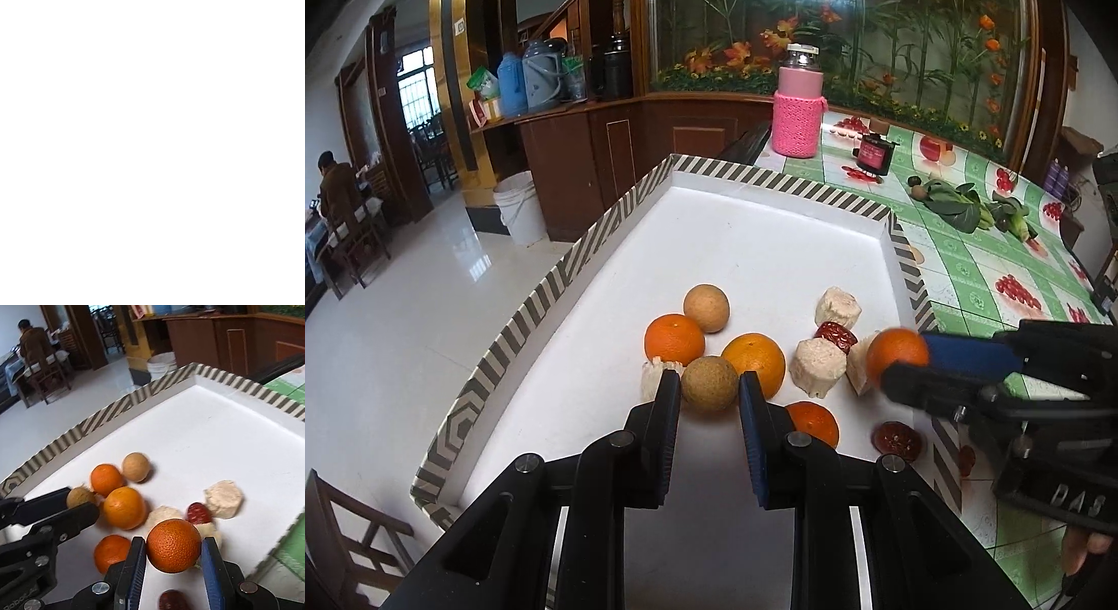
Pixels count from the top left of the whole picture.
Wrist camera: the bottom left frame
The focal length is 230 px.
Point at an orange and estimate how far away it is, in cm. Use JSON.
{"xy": [173, 544], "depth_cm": 11.4}
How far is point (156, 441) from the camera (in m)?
0.25
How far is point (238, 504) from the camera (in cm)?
17.0
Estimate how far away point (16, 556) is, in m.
0.10
